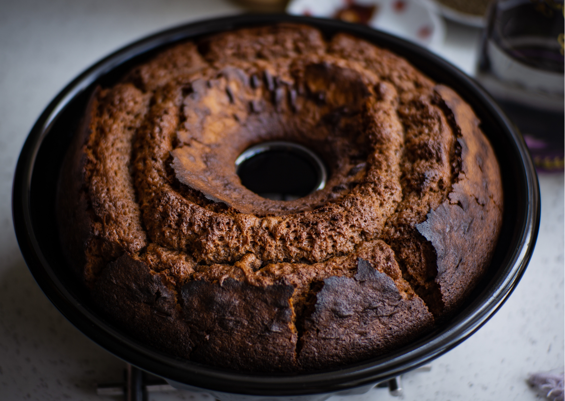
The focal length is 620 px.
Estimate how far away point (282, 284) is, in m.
0.254
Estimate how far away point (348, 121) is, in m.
0.303
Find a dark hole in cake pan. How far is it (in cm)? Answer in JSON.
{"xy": [280, 170], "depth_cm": 30.9}
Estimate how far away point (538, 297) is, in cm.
35.3
